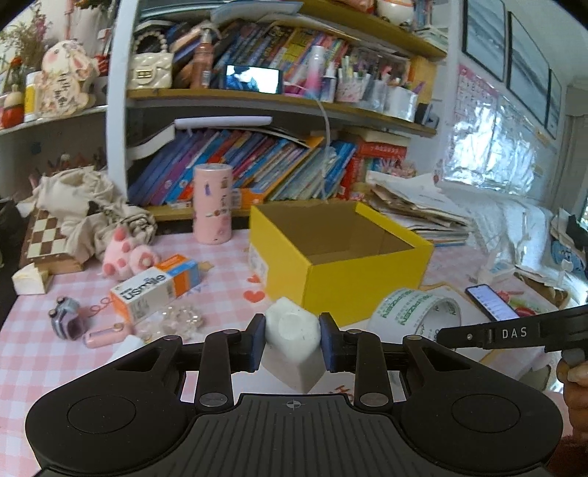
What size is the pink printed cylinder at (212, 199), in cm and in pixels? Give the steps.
Actual span ≈ 17.2 cm
Edges: (211, 245), (213, 163)
Apparent span = sqrt((213 - 211)^2 + (245 - 163)^2) = 82 px
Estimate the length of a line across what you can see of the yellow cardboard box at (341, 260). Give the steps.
Actual span ≈ 30.3 cm
Edges: (249, 226), (413, 288)
Apparent span = sqrt((413 - 249)^2 + (288 - 226)^2) = 175 px
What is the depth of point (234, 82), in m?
0.544
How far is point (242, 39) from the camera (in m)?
0.516
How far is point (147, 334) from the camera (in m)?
0.325
